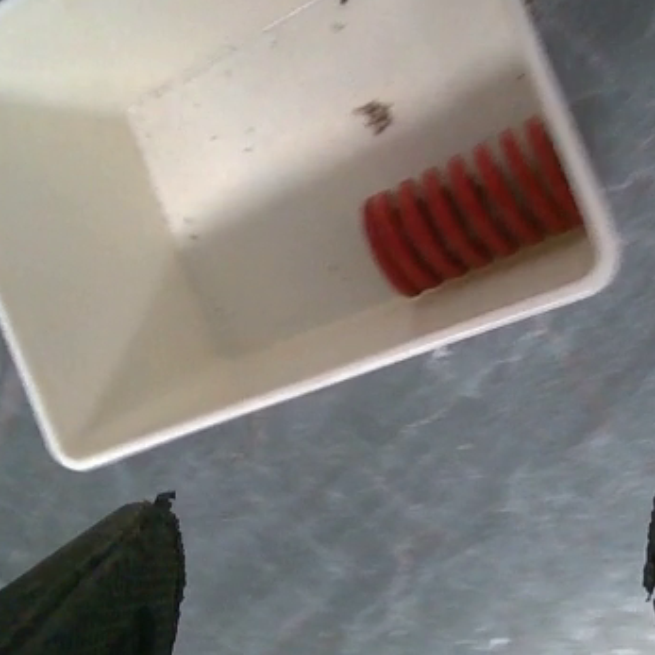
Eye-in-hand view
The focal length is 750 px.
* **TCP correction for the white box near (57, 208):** 9 cm left, then 0 cm up
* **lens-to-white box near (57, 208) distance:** 21 cm
